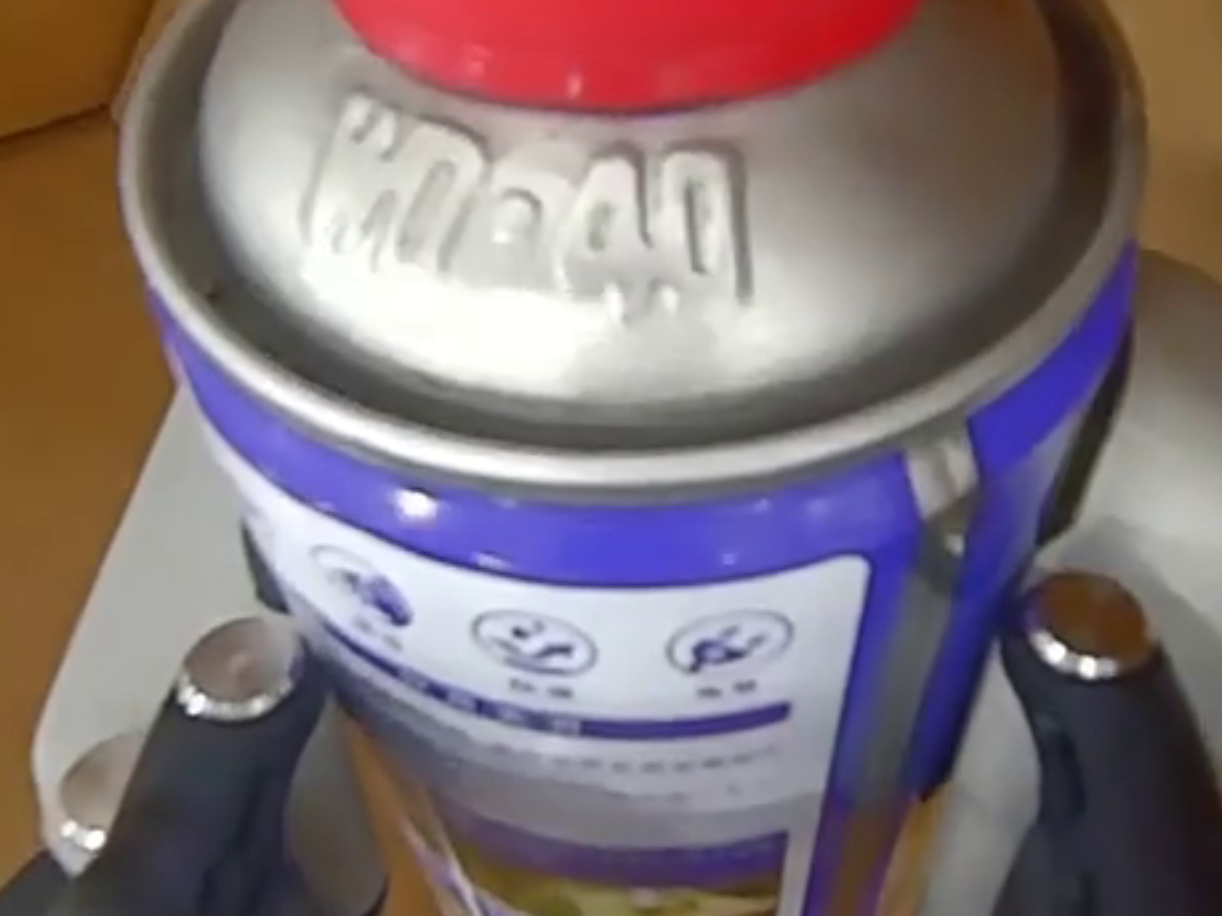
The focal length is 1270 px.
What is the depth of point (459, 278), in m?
0.06
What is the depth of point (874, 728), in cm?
8.2
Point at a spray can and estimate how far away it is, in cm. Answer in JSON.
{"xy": [634, 227], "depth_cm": 6.1}
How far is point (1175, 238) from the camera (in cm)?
17.4
